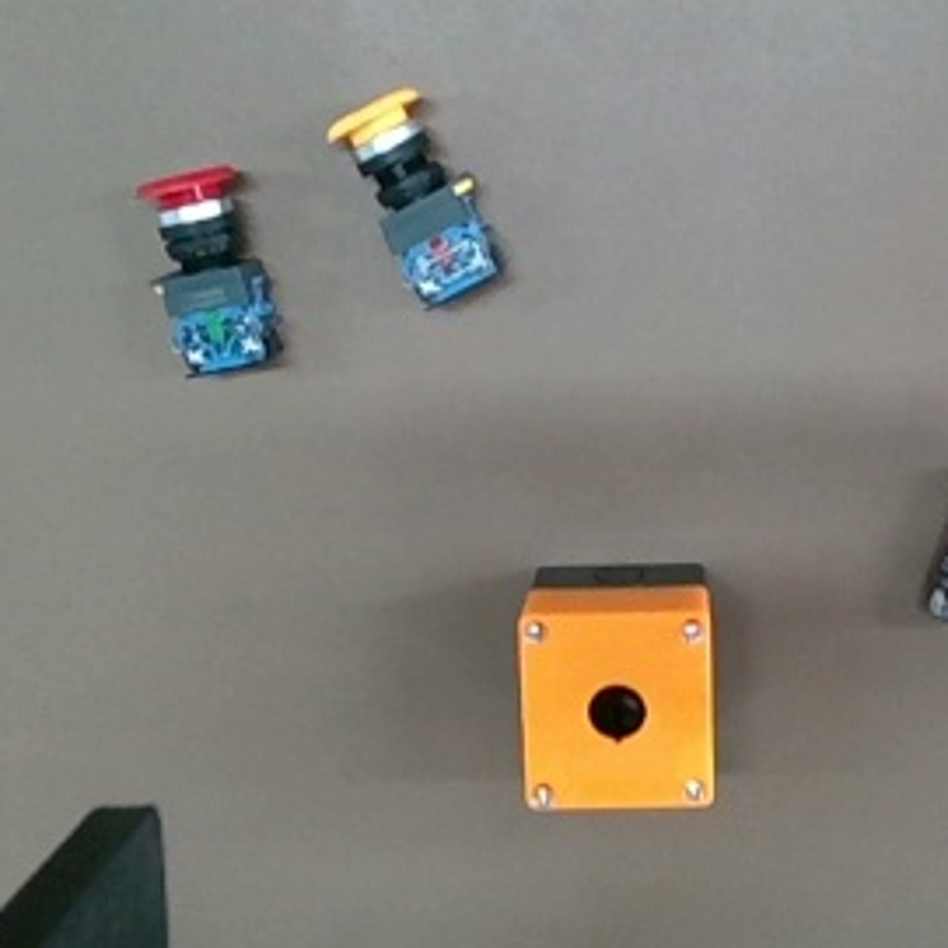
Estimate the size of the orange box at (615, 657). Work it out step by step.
Physical span ≈ 9.1 cm
Endpoints: (614, 567), (619, 804)
Apparent span = √((619 − 614)² + (804 − 567)²) = 237 px
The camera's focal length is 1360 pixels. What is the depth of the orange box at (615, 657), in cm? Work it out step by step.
Distance = focal length × physical span / apparent span = 1360 × 9.1 / 237 = 52.2 cm
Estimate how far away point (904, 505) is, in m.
0.56
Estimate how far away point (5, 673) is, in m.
0.57
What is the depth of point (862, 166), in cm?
54.0
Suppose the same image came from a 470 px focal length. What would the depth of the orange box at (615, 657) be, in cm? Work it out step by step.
Distance = focal length × physical span / apparent span = 470 × 9.1 / 237 = 18.0 cm
